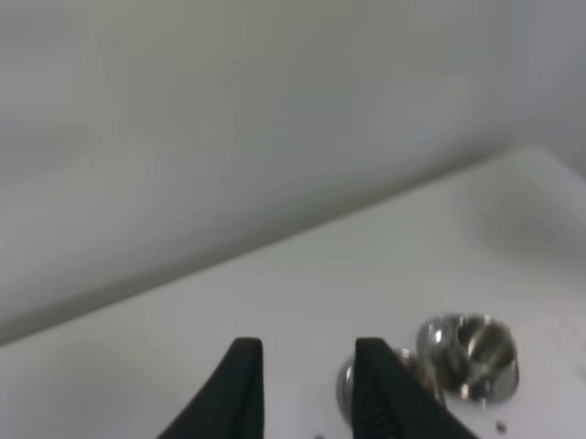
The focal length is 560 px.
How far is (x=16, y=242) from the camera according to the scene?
50.8 centimetres

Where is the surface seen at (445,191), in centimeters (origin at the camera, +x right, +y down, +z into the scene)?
(18.4, -2.8, 66.7)

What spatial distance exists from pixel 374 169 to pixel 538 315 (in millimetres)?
241

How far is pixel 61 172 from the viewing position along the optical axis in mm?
473

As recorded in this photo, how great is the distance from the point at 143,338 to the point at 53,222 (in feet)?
0.456

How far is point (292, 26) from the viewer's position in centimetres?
47.5

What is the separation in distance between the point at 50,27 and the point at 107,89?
0.064m

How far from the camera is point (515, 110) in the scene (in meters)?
0.715

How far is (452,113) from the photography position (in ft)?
2.174

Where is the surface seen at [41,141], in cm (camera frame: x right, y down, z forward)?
(-19.8, -5.9, 44.5)

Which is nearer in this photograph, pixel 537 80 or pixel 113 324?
pixel 113 324

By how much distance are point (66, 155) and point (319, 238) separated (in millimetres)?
255

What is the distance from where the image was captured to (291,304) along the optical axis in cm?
51.5

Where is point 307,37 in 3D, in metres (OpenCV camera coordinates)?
(0.014, -0.156, 0.491)

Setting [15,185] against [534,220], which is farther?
[534,220]

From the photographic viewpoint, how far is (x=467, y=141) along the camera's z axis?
2.355ft

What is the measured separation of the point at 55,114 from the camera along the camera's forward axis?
0.433m

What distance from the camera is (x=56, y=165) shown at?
1.531 feet

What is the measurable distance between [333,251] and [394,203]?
113mm

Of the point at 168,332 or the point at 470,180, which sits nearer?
the point at 168,332

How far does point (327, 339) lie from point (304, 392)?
0.186 ft
